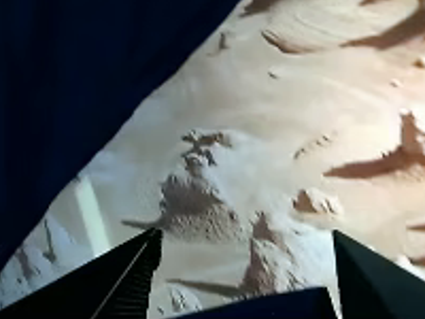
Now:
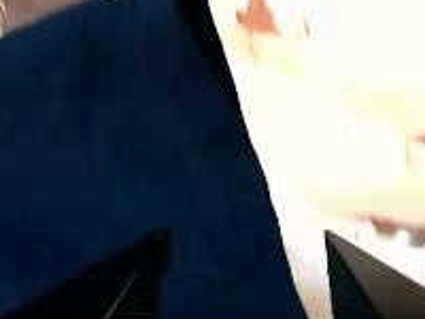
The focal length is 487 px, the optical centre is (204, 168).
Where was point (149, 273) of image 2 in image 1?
on the gripper
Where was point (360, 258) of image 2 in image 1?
on the gripper
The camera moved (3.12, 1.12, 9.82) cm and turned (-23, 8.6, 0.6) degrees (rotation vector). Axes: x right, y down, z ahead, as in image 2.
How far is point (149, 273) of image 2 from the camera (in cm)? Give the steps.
In image 1: it moves with the camera, so can't triangulate
Estimated depth ~ 14.4 cm
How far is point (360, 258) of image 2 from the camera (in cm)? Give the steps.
In image 1: it moves with the camera, so can't triangulate
Estimated depth ~ 13.9 cm
